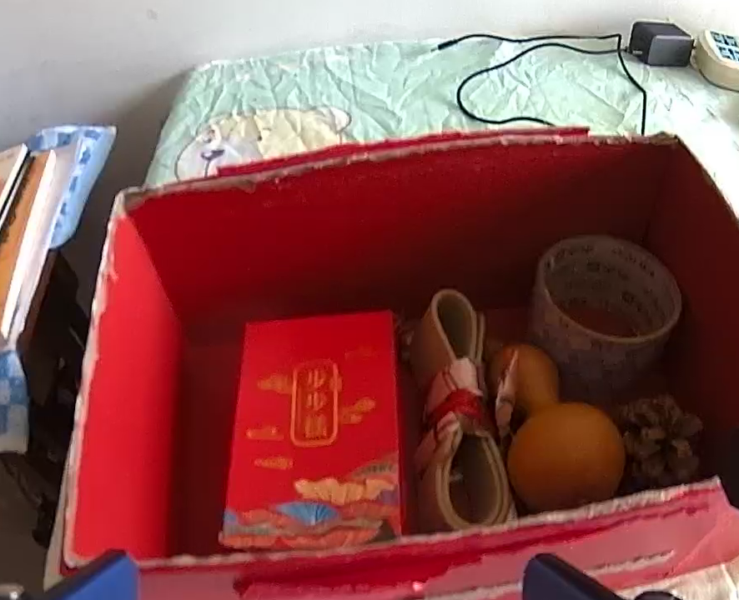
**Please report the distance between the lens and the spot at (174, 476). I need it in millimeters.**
~299mm

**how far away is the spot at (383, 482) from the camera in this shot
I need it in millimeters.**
~268mm

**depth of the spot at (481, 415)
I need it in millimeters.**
~289mm

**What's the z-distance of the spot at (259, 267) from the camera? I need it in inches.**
~13.3in

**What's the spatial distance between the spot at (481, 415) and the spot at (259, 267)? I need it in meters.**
~0.144m

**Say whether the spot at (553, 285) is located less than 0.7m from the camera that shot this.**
yes

